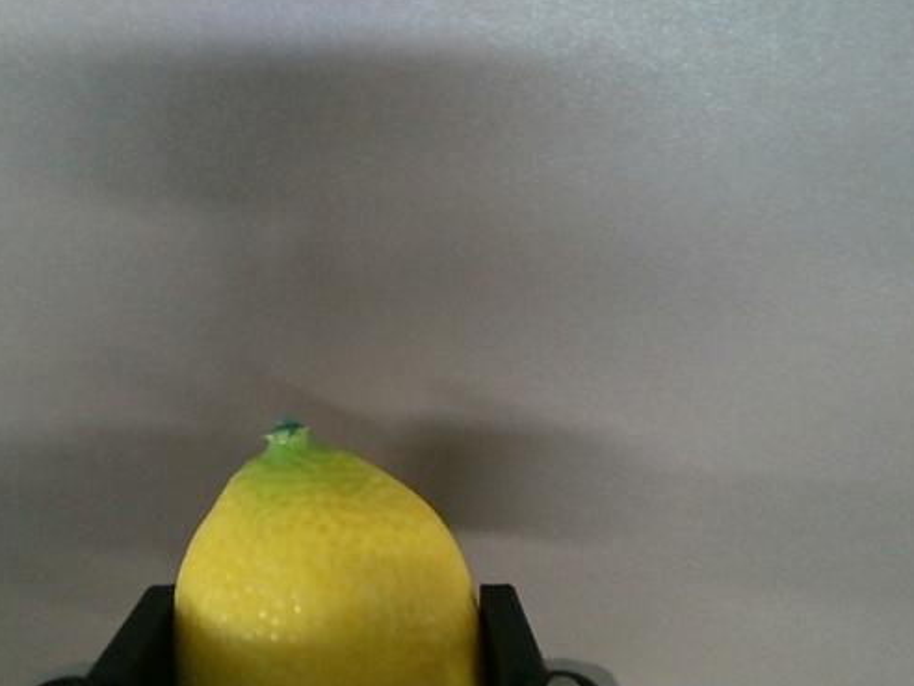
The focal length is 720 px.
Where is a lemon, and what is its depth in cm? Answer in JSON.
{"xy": [327, 614], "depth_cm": 12.3}
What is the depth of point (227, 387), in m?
0.191
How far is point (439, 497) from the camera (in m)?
0.197
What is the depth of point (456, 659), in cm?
13.0
